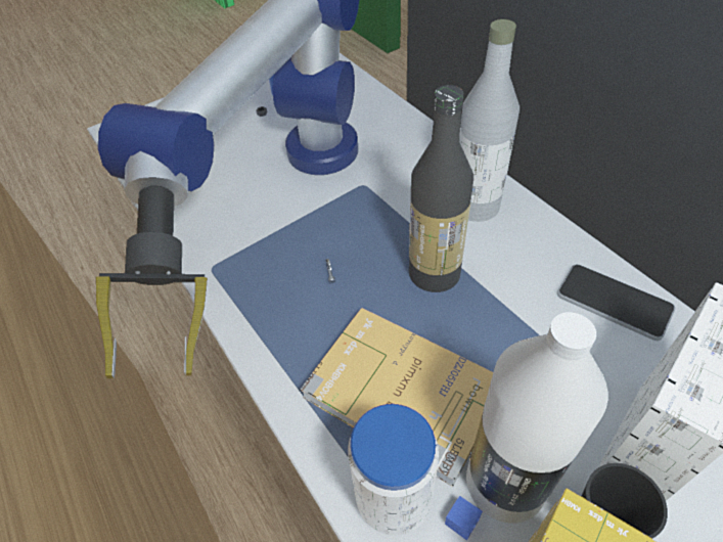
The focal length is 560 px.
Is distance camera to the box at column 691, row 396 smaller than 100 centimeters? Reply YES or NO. YES
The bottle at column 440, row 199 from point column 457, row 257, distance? 12.1 centimeters
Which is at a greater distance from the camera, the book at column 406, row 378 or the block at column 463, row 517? the book
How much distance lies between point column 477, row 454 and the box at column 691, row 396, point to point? 19.8 centimeters
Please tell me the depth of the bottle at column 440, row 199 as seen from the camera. 66.2 centimeters
